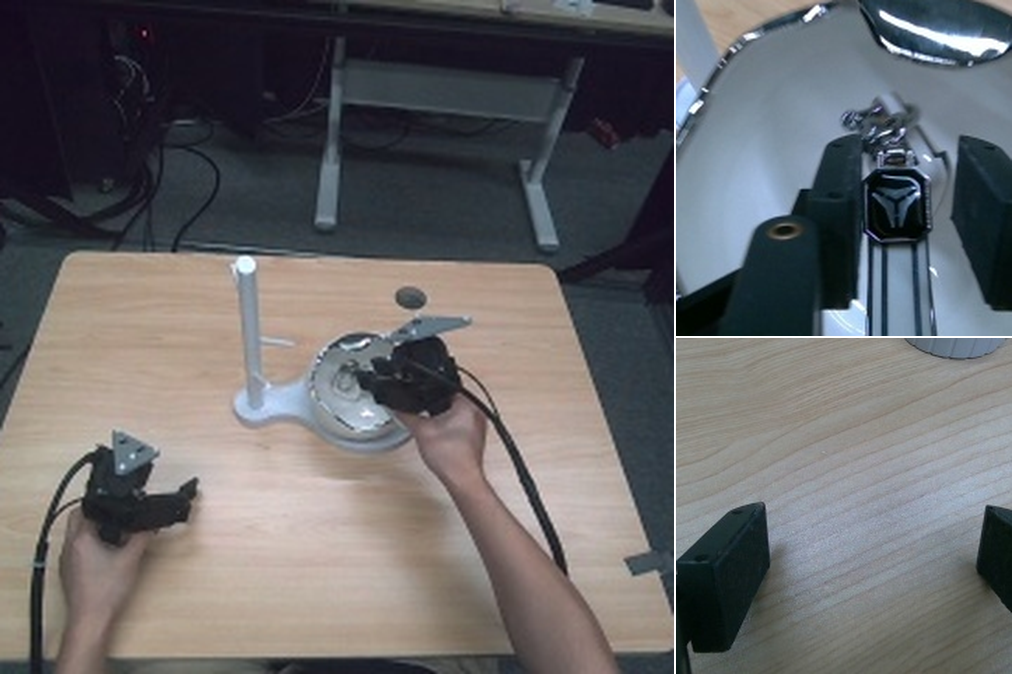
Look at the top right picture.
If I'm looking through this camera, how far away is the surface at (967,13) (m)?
around 0.10 m
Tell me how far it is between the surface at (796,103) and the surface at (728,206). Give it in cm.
around 4 cm
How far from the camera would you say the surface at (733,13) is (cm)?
around 29 cm
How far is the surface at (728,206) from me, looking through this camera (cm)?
around 14 cm
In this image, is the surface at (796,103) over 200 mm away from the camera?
no
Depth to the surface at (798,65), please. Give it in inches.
around 5 in
